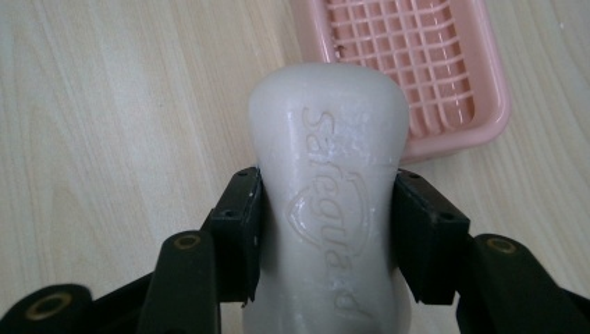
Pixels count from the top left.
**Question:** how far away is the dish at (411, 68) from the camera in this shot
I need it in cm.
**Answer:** ~15.8 cm.

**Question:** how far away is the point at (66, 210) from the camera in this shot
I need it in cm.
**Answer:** ~15.2 cm.

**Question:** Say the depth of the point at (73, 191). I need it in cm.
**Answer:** ~15.3 cm.

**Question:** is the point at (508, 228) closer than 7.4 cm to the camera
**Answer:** No.

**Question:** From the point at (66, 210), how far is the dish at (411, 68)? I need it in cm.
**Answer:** ~19.1 cm.

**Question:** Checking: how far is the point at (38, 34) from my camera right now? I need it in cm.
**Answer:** ~16.0 cm.

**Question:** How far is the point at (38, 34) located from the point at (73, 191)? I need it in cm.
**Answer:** ~8.7 cm.

